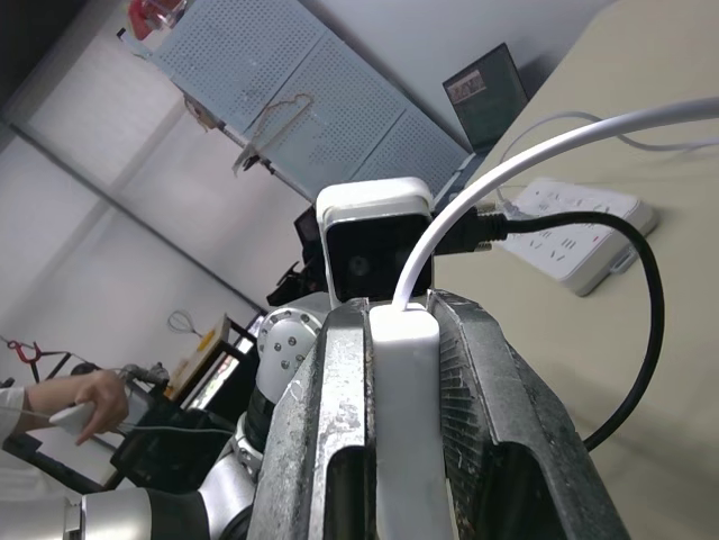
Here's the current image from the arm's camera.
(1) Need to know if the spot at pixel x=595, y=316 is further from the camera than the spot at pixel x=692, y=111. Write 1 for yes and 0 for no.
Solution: 1
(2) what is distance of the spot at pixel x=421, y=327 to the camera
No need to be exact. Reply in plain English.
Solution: Maybe 88 mm.
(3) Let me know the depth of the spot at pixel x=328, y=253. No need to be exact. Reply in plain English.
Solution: The spot at pixel x=328, y=253 sits about 170 mm away.
